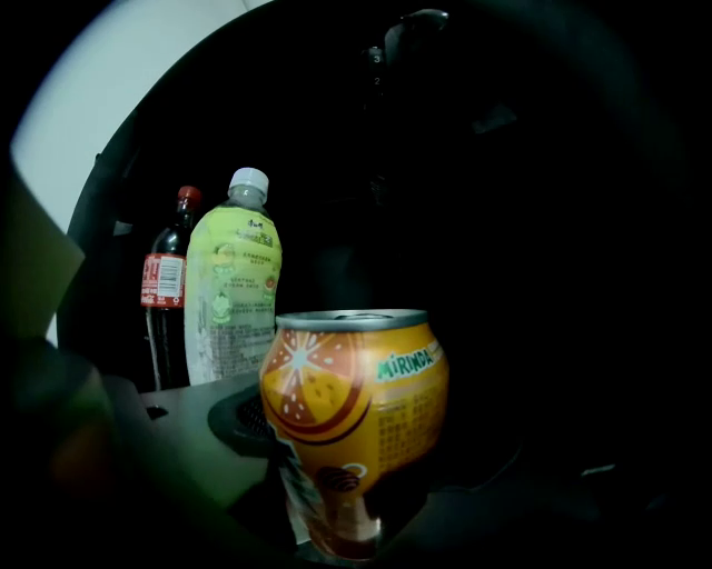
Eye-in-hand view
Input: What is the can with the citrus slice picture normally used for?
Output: It is used to hold a soft drink for someone to drink.
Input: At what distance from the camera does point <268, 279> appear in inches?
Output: approx. 3.8 inches
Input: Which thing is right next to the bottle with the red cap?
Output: A bottle with a white cap and a green wrapper is right next to it.
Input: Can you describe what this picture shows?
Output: A dark, round-edged camera view shows an orange Mirinda can in front, with a green-labelled bottle and a dark bottle with a red cap behind it to the left.
